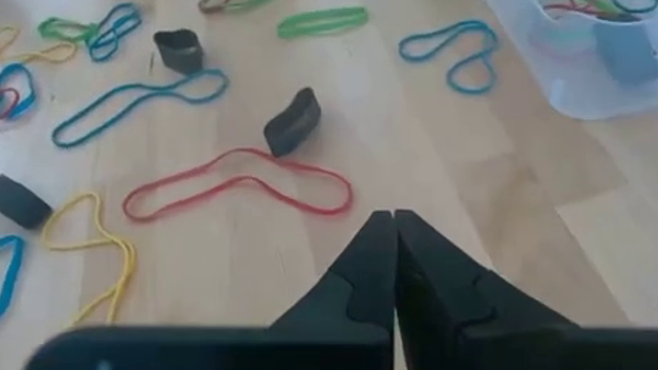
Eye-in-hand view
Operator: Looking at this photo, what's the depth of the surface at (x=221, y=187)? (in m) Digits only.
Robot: 0.312
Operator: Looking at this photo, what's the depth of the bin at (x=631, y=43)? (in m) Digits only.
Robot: 0.248
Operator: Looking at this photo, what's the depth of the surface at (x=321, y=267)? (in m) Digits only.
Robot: 0.267
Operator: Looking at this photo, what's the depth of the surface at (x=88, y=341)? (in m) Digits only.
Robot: 0.034
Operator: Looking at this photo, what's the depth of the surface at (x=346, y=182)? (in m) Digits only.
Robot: 0.297
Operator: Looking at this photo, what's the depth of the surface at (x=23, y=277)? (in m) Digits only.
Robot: 0.296
